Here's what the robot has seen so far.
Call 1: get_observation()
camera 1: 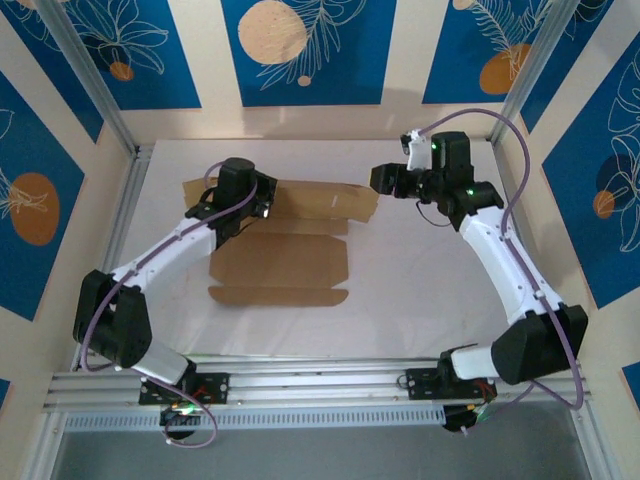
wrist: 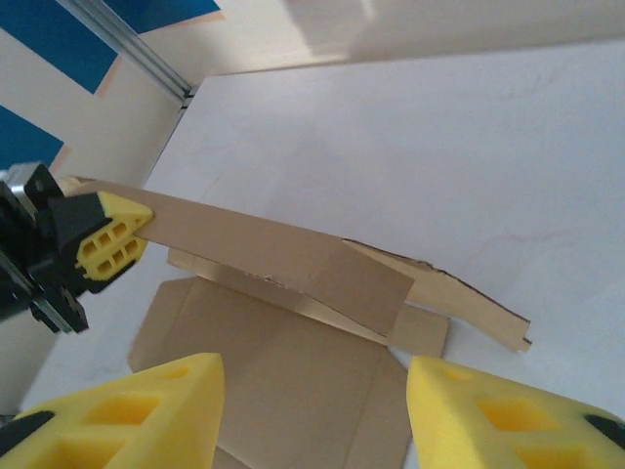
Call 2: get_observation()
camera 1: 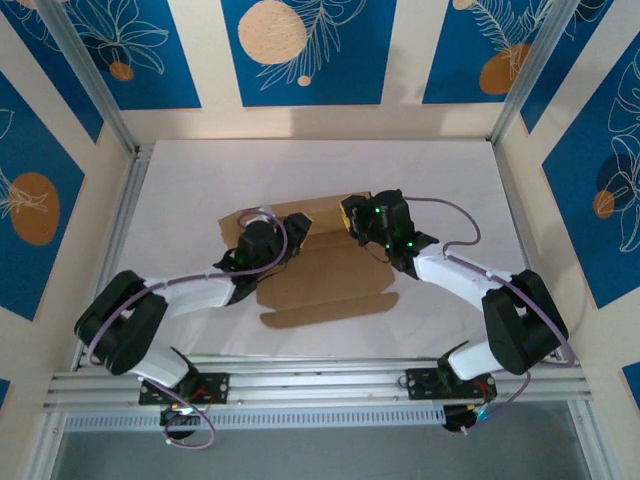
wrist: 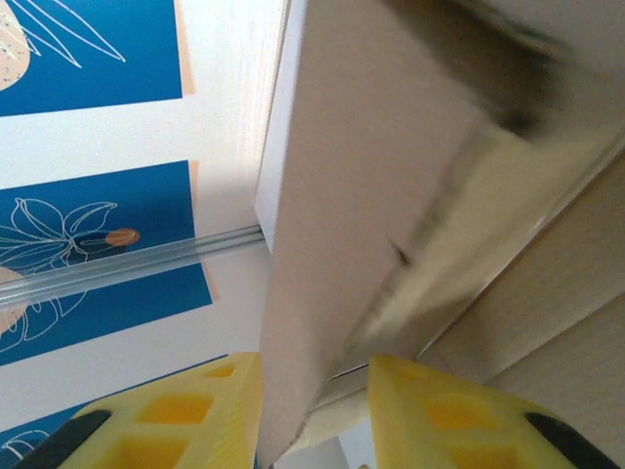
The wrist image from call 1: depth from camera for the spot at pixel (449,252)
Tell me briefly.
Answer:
15.0 in or so.
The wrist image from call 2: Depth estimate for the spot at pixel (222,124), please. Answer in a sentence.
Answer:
It's 22.5 in away.
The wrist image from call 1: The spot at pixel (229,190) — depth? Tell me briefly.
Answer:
Close to 23.7 in.
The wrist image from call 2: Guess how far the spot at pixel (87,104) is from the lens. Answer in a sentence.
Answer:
I'd estimate 18.1 in.
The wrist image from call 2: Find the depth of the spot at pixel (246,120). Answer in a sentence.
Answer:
The spot at pixel (246,120) sits about 23.0 in away.
